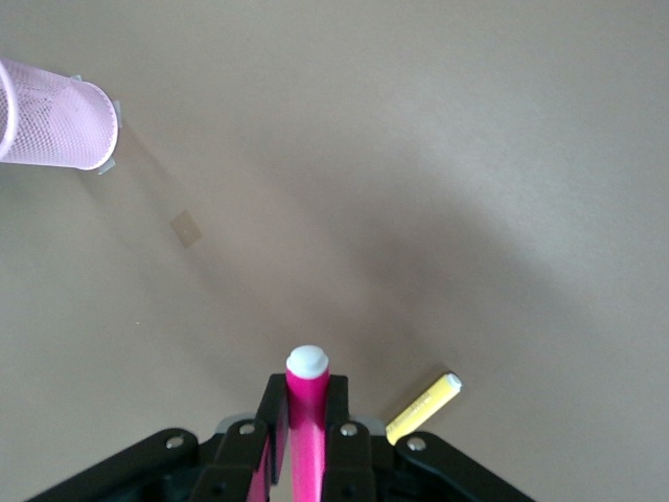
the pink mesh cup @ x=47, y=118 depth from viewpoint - 30.4 cm
